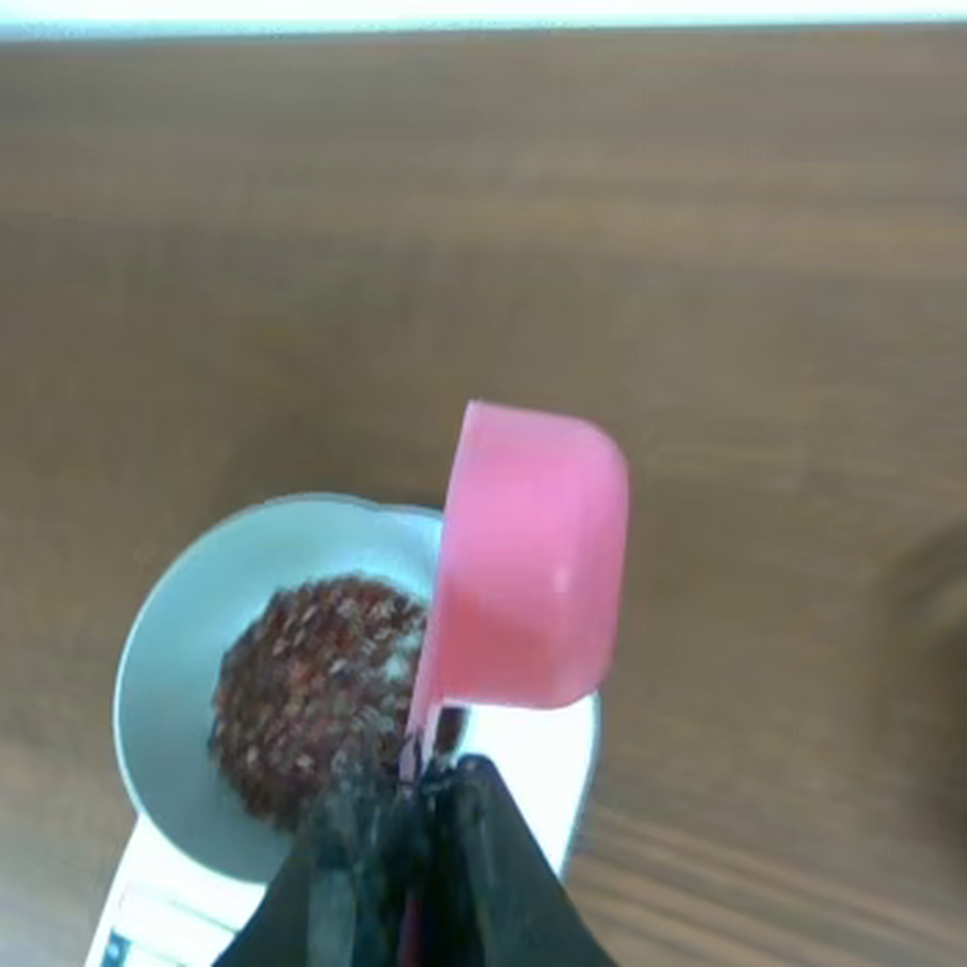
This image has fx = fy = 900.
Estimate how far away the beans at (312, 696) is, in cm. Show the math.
True span ≈ 8.8 cm
Endpoints: (277, 827), (346, 575)
Span in pixels = √((346 - 277)² + (827 - 575)²) = 261 px
Distance = focal length × true span / span in pixels = 900 × 8.8 / 261 = 30.3 cm
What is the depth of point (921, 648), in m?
0.313
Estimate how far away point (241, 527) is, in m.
0.306
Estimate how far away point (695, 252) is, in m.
0.403
